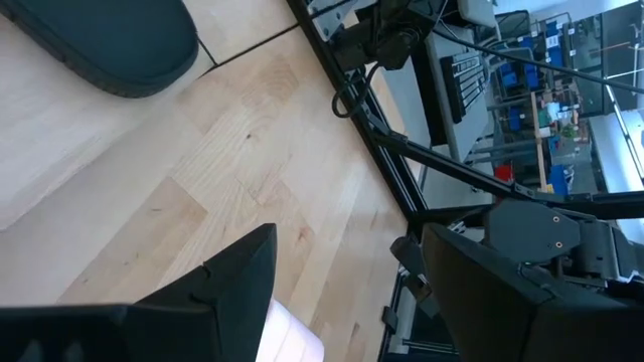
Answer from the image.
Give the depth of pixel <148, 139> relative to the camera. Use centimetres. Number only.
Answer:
24.9
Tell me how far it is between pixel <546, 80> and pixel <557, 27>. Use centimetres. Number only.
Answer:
66.6
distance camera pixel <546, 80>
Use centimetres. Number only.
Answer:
389.7
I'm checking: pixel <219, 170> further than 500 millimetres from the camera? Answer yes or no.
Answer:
No.
